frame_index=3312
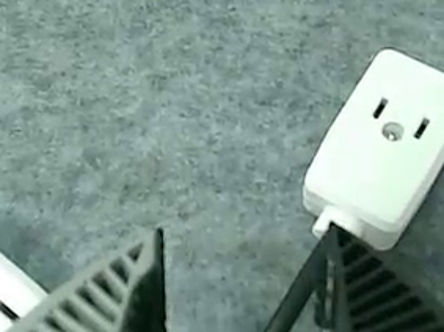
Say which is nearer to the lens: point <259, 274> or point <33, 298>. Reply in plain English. I'd say point <33, 298>.
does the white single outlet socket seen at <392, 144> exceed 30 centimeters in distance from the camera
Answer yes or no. No
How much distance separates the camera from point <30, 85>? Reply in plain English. Maybe 17.6 centimeters.
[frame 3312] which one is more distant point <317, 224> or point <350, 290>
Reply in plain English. My answer is point <317, 224>.
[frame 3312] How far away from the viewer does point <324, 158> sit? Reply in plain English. 15.6 centimeters.
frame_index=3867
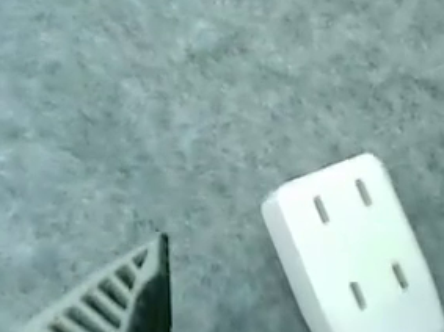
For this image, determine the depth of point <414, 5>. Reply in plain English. Depth: 17.4 centimeters.
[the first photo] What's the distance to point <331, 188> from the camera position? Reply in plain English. Close to 15.4 centimeters.
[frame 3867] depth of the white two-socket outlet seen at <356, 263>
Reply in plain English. About 14.2 centimeters.
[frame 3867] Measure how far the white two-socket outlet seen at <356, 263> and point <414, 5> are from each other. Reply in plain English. Around 7.0 centimeters, point to point.
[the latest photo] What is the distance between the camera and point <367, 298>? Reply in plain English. Looks like 14.1 centimeters.
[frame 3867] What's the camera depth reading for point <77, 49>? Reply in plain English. 15.4 centimeters, roughly.
